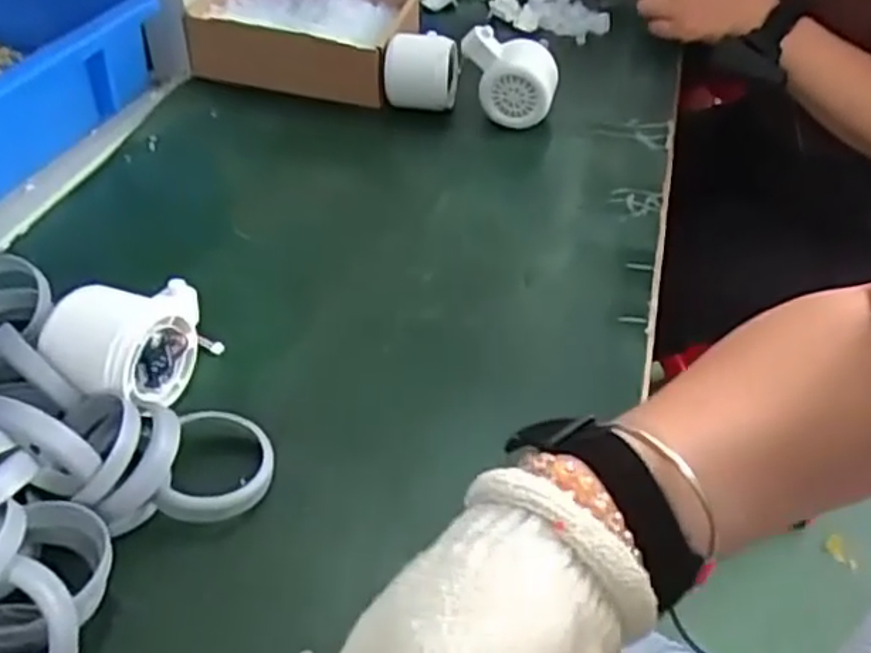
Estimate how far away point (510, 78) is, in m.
0.63
